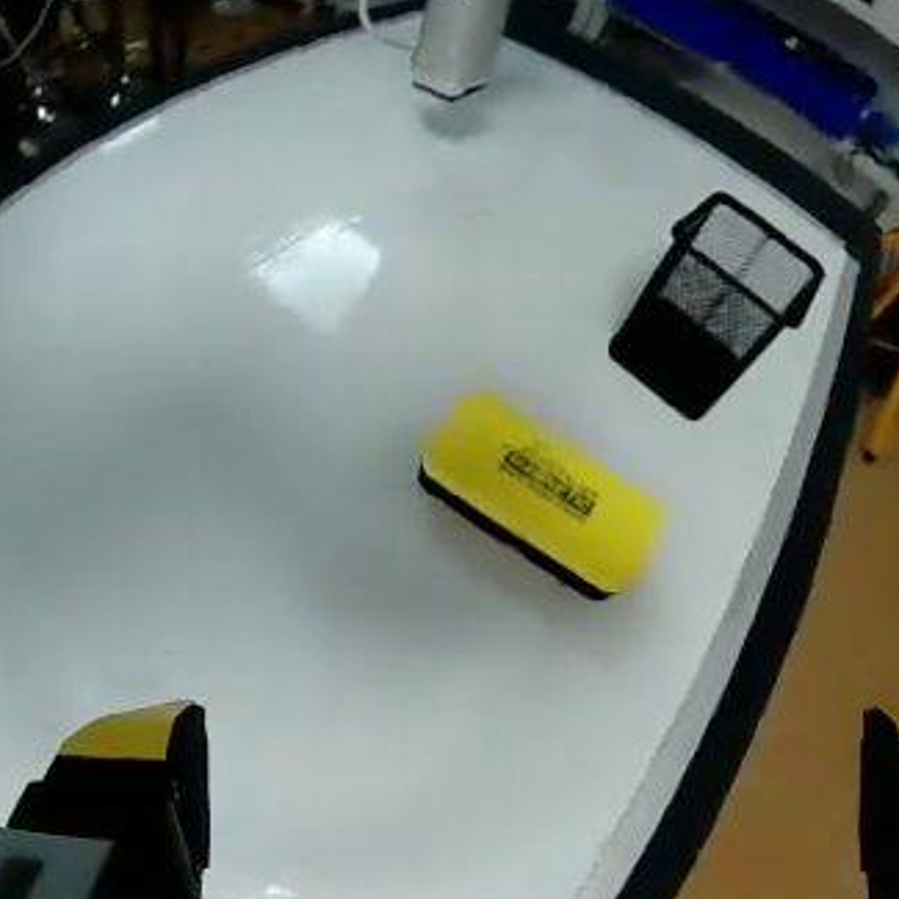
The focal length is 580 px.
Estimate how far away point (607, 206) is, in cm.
42.4
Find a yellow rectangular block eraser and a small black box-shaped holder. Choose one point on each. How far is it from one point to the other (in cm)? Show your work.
Yellow rectangular block eraser: pixel (499, 466), depth ≈ 26.0 cm
Small black box-shaped holder: pixel (731, 283), depth ≈ 26.5 cm
Offset across the image ≈ 14.3 cm
Depth offset = 26.5 - 26.0 = 0.5 cm
Total distance = sqrt(offset across the image^2 + depth offset^2) = sqrt(14.3^2 + 0.5^2) = 14.3 cm
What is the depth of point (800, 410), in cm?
37.7
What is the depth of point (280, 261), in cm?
31.4
